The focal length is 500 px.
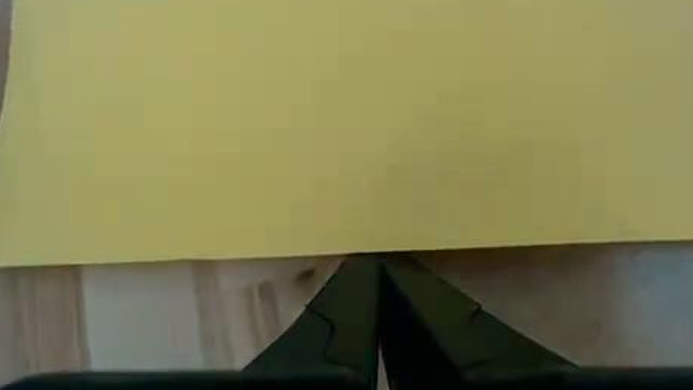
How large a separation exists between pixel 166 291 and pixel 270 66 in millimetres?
65

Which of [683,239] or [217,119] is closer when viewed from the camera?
[683,239]

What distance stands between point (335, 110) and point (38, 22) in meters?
0.103

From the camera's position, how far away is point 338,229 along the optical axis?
11.7 centimetres

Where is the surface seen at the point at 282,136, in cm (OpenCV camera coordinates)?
(-1.6, -1.5, 12.4)

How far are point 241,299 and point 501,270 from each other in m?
0.062

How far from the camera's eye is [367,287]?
0.271 ft

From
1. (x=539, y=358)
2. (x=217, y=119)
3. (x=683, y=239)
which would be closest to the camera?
(x=539, y=358)

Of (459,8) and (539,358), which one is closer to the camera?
(539,358)

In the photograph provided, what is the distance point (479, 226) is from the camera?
108 millimetres

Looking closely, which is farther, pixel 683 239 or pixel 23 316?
pixel 23 316

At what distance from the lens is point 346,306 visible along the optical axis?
0.074 m

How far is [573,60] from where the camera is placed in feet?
0.354

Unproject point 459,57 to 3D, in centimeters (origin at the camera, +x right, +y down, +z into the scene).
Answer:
(2.6, -3.2, 11.5)

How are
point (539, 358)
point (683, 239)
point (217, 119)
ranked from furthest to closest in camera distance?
point (217, 119), point (683, 239), point (539, 358)

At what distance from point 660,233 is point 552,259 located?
21 mm

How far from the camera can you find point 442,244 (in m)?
0.110

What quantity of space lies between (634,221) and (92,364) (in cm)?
13.7

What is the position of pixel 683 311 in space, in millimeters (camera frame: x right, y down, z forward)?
(63, 22, 94)

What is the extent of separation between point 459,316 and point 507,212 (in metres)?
0.042

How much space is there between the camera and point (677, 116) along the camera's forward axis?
10.1 centimetres

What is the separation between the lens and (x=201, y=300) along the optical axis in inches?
4.95

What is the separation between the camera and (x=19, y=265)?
5.64 inches
